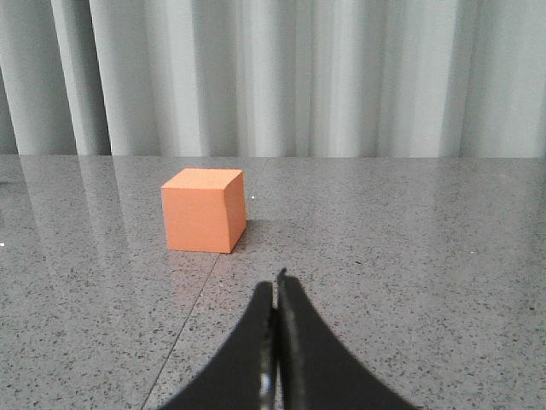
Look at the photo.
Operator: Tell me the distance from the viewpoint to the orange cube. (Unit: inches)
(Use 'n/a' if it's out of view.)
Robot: 15 in
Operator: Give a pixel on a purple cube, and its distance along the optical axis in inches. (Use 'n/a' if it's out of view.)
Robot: n/a
